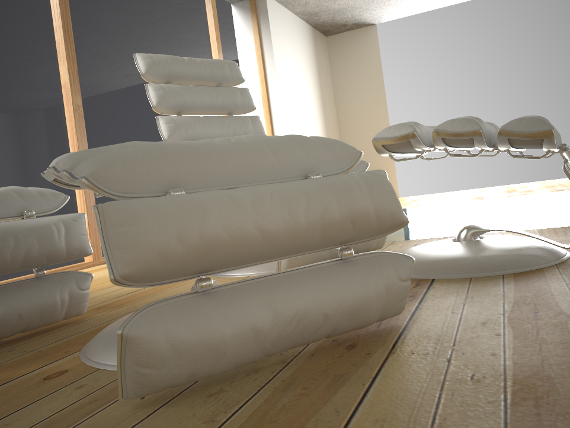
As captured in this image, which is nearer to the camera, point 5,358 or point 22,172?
point 5,358

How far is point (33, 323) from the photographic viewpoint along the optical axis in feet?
4.37

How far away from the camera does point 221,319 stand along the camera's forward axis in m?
0.79

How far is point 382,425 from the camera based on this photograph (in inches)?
24.1

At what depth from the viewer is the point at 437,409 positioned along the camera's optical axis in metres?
0.64

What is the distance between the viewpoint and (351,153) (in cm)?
108

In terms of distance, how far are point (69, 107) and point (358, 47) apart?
5.19 meters

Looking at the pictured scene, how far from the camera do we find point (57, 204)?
148cm

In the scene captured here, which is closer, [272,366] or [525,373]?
[525,373]

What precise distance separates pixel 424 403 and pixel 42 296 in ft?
3.43

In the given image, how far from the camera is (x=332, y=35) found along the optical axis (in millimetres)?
7500

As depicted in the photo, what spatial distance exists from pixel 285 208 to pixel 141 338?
30cm

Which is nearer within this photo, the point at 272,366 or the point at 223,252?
the point at 223,252

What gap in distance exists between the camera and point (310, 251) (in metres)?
0.93

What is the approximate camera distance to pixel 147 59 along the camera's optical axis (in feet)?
7.35

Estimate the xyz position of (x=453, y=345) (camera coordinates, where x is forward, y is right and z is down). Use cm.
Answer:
(86, 27, 21)

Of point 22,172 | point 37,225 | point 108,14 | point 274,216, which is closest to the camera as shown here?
point 274,216

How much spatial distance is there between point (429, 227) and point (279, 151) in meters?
1.91

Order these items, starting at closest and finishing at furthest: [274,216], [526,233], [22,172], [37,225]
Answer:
1. [274,216]
2. [37,225]
3. [526,233]
4. [22,172]

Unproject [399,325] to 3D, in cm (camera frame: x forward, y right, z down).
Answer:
(101, 22, 21)

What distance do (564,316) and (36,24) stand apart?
9.78 ft

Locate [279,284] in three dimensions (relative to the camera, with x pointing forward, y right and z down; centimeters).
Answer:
(87, -1, 12)

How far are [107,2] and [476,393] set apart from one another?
354 centimetres
